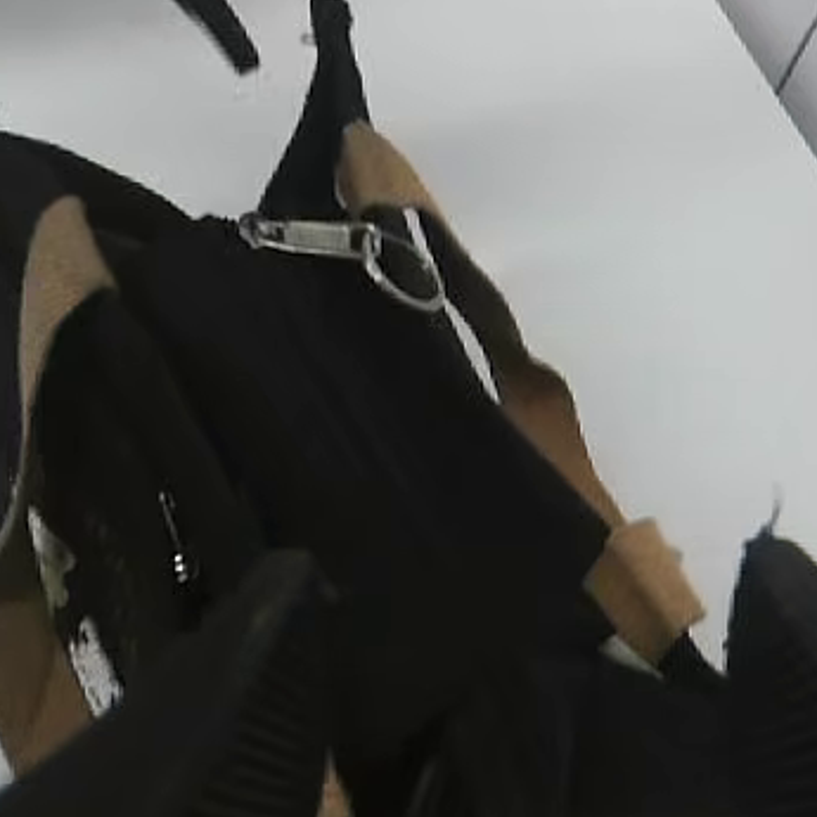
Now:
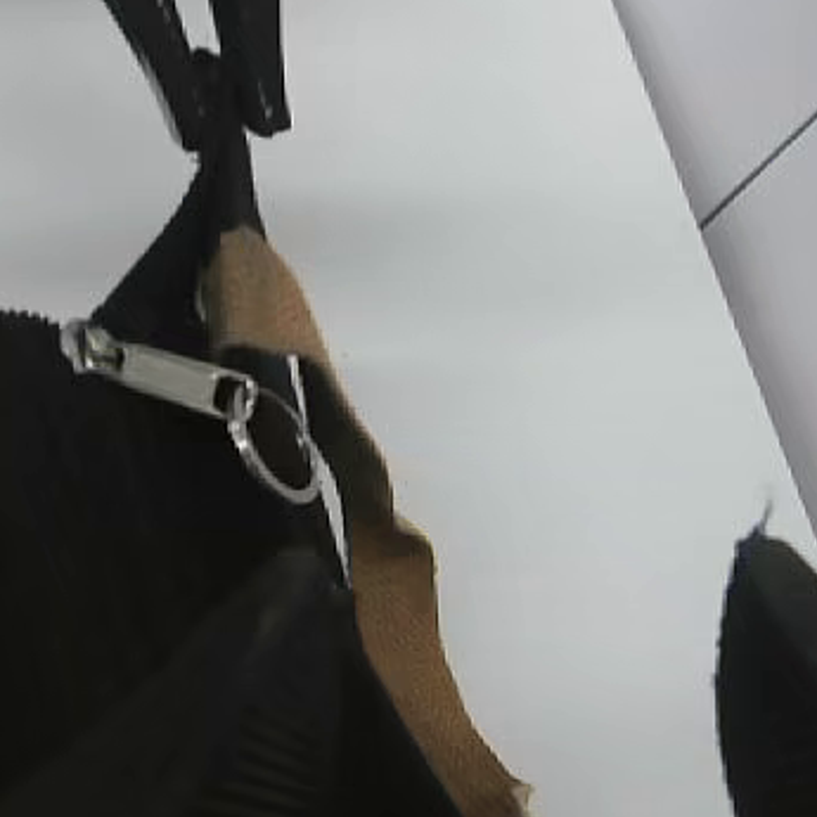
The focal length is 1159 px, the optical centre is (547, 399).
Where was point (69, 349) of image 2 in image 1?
[245, 234]
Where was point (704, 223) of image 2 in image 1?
[779, 88]
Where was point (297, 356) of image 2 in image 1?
[414, 209]
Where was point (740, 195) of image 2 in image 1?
[805, 51]
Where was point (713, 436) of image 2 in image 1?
out of view
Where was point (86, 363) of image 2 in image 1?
[258, 241]
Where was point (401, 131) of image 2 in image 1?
[491, 70]
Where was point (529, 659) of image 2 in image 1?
[681, 480]
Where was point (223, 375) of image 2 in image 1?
[353, 227]
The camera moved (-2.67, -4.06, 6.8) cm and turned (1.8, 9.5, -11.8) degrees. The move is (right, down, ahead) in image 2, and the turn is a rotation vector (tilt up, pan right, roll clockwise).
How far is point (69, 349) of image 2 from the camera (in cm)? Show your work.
Match in image 1: (245, 234)
Lens distortion: small
Without the rotation = (245, 234) rotated by (-1.8, -9.5, 11.8) degrees = (72, 181)
Shift in y = 181 − 349 = -168 px
Pixels from centre = 181 − 399 = -218 px
Depth = (focal length × move down − pixels from centre × move ahead) ÷ shift = (1159 × (-4.06) − (-218) × 6.8) ÷ (-168) = (-4705.54 − (-1482.4)) ÷ (-168) = -3223.14 ÷ (-168) = 19.2 cm
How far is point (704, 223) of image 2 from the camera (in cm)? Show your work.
Match in image 1: (779, 88)
Lens distortion: small
Without the rotation = (779, 88) rotated by (-1.8, -9.5, 11.8) degrees = (637, 166)
Shift in x = 637 − 704 = -67 px
Pixels from centre = 637 − 547 = 90 px
Depth = (focal length × move right − pixels from centre × move ahead) ÷ shift = (1159 × (-2.67) − 90 × 6.8) ÷ (-67) = (-3094.53 − 612) ÷ (-67) = -3706.53 ÷ (-67) = 55.3 cm
